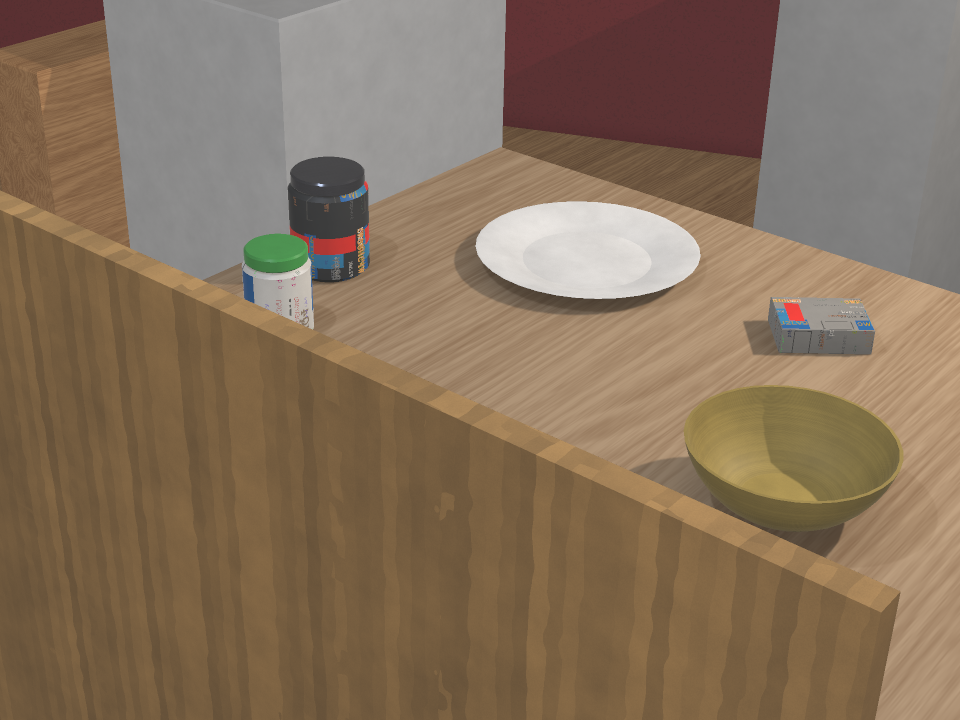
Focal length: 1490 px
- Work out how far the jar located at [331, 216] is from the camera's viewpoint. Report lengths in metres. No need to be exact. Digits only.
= 1.6
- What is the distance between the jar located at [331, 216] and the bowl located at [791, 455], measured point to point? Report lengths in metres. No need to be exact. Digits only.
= 0.6
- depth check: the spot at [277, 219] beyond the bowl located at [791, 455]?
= Yes.
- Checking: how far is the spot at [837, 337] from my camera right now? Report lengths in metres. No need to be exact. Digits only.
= 1.5
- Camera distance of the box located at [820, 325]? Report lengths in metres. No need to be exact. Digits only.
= 1.5
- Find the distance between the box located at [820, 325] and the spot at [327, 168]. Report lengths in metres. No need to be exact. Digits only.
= 0.5
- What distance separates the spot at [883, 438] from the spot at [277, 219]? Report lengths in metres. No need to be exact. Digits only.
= 1.4
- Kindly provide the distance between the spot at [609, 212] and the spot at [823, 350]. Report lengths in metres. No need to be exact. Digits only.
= 0.4
